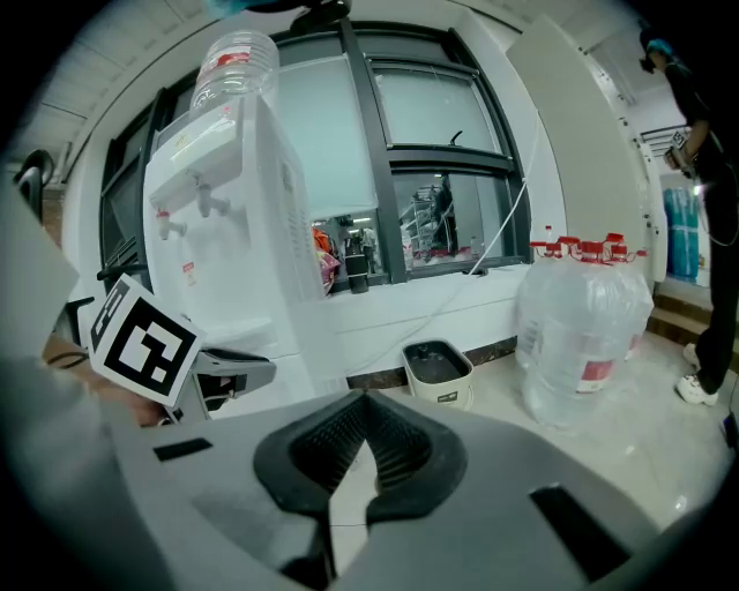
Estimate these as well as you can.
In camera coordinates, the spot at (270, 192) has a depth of 210 millimeters.
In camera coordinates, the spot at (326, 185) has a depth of 782 millimeters.
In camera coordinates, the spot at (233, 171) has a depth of 191 millimeters.
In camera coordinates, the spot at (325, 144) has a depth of 716 millimeters.
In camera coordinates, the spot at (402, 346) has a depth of 625 millimeters.
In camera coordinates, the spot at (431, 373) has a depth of 543 millimeters.
